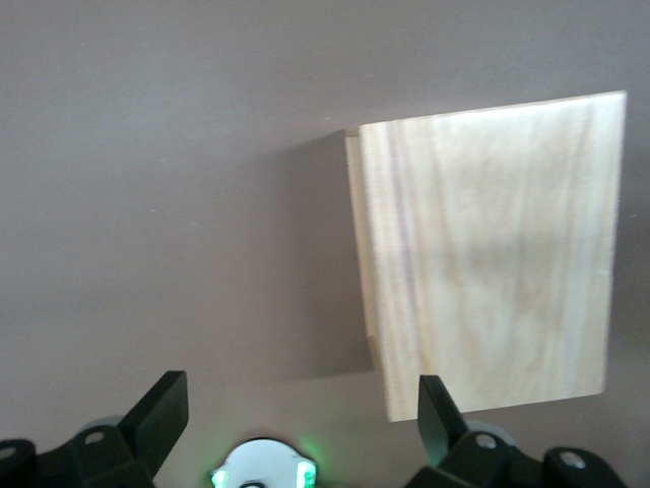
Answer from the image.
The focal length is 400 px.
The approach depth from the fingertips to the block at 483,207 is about 25 centimeters.
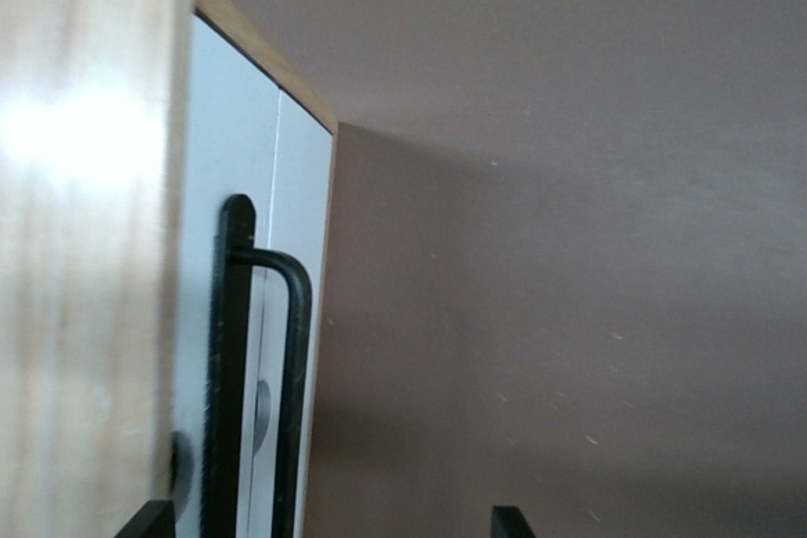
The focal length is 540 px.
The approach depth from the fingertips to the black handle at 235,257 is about 5 centimeters.
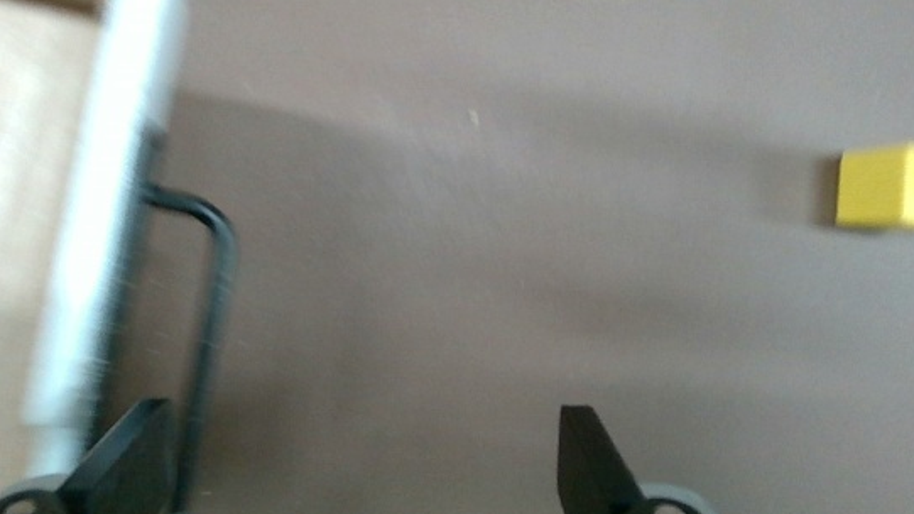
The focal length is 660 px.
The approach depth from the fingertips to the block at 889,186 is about 26 centimeters.
